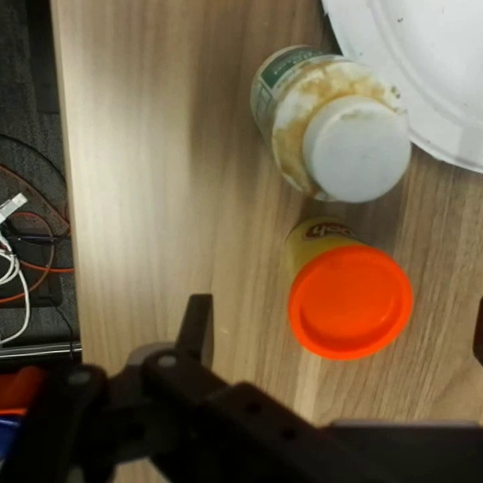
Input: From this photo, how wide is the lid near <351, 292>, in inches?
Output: Around 2.0 inches across.
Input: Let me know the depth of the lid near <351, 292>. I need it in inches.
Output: I'd estimate 7.8 inches.
